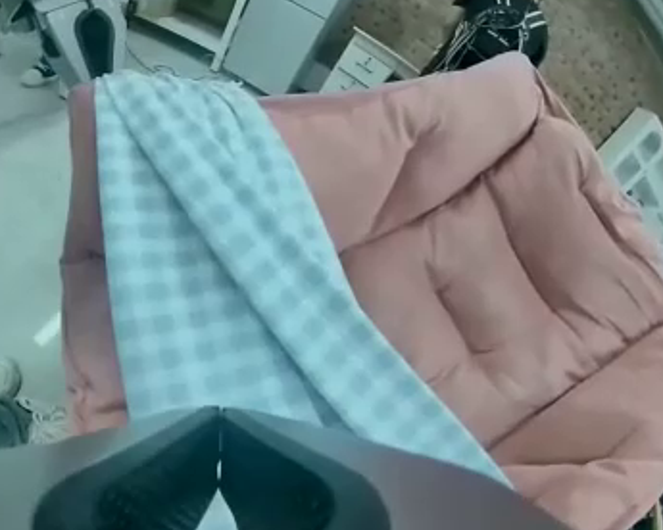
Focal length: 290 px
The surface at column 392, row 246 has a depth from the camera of forty-seven centimetres.
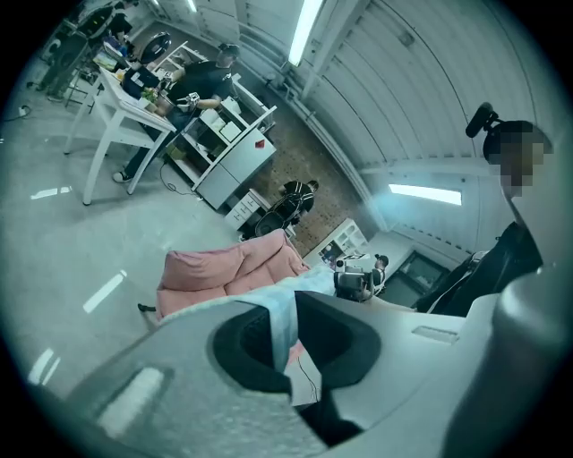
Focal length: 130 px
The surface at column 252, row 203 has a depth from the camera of two hundred twenty-five centimetres.
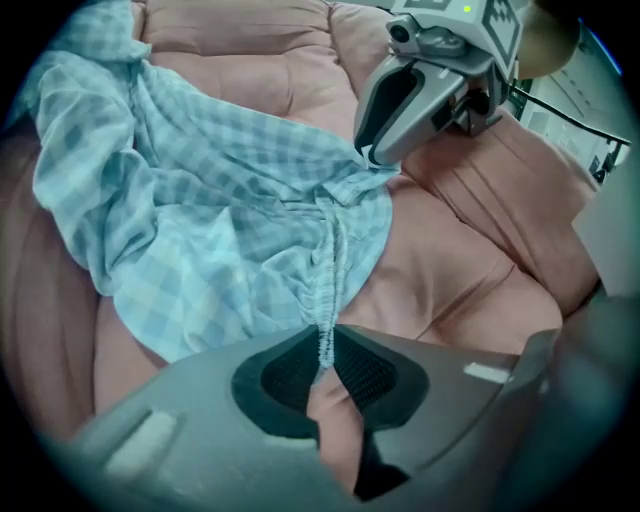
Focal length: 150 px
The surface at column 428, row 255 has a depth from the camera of fourteen centimetres.
